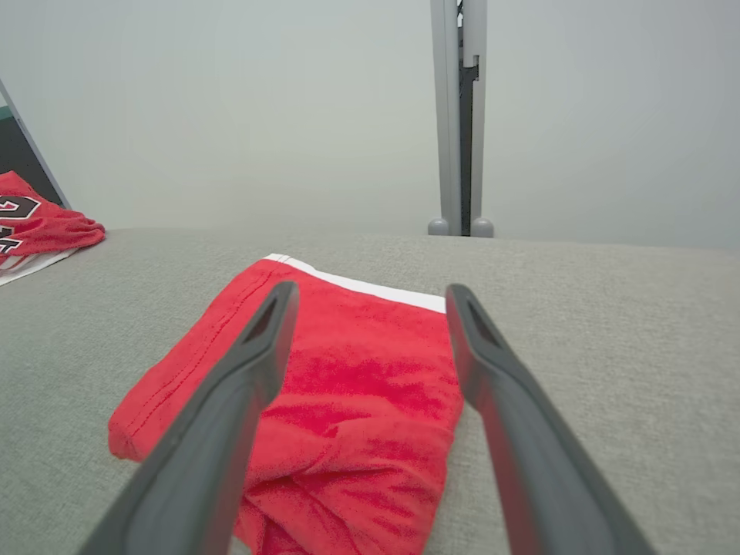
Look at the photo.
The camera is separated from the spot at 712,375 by 20.1 centimeters.
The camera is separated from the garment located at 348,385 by 19.0 centimeters.
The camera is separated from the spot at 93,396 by 25.4 centimeters.
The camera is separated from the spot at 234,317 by 22.5 centimeters.
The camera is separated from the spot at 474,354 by 8.3 centimeters.
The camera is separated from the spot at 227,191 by 81.0 centimeters.
